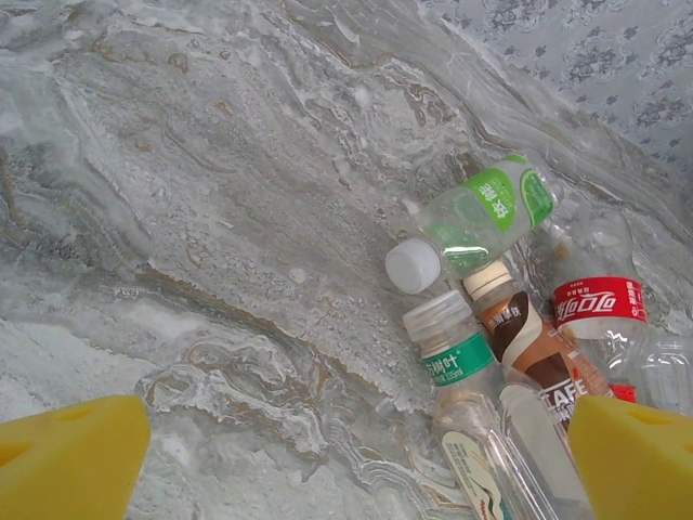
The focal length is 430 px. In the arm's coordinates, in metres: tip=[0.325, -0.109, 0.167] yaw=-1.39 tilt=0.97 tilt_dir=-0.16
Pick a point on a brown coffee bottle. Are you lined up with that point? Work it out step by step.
Brown coffee bottle: at (530, 339)
Spot straight below the gripper: (226, 443)
Offset right in the image ≈ 0.180 m
Offset up in the image ≈ 0.066 m
Image right, in the arm's axes = (cos(yaw), sin(yaw)) = (cos(-1.39), sin(-1.39)) = (0.180, -0.984)
Image up, in the arm's axes = (-sin(yaw), cos(yaw)) = (0.984, 0.180)
Move = offset right · image right + offset up · image up = 0.180 · (0.180, -0.984) + 0.066 · (0.984, 0.180) = (0.097, -0.165) m
Target = tip + move = (0.325, -0.109) + (0.097, -0.165) = (0.422, -0.274) m
Length of the move = √(0.097² + (-0.165)²) = 0.191 m
Lined up (within 0.02 m)? 0.191 ≥ 0.02, so no
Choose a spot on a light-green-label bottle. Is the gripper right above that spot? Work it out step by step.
Light-green-label bottle: at (476, 220)
Spot straight below the gripper: (226, 443)
Offset right in the image ≈ 0.129 m
Offset up in the image ≈ 0.132 m
Image right, in the arm's axes = (cos(yaw), sin(yaw)) = (cos(-1.39), sin(-1.39)) = (0.180, -0.984)
Image up, in the arm's axes = (-sin(yaw), cos(yaw)) = (0.984, 0.180)
Move = offset right · image right + offset up · image up = 0.129 · (0.180, -0.984) + 0.132 · (0.984, 0.180) = (0.153, -0.103) m
Target = tip + move = (0.325, -0.109) + (0.153, -0.103) = (0.478, -0.212) m
Length of the move = √(0.153² + (-0.103)²) = 0.184 m
Lined up (within 0.02 m)? 0.184 ≥ 0.02, so no
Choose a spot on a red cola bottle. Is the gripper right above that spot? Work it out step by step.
Red cola bottle: at (598, 307)
Spot straight below the gripper: (226, 443)
Offset right in the image ≈ 0.242 m
Offset up in the image ≈ 0.094 m
Image right, in the arm's axes = (cos(yaw), sin(yaw)) = (cos(-1.39), sin(-1.39)) = (0.180, -0.984)
Image up, in the arm's axes = (-sin(yaw), cos(yaw)) = (0.984, 0.180)
Move = offset right · image right + offset up · image up = 0.242 · (0.180, -0.984) + 0.094 · (0.984, 0.180) = (0.136, -0.221) m
Target = tip + move = (0.325, -0.109) + (0.136, -0.221) = (0.461, -0.330) m
Length of the move = √(0.136² + (-0.221)²) = 0.259 m
Lined up (within 0.02 m)? 0.259 ≥ 0.02, so no
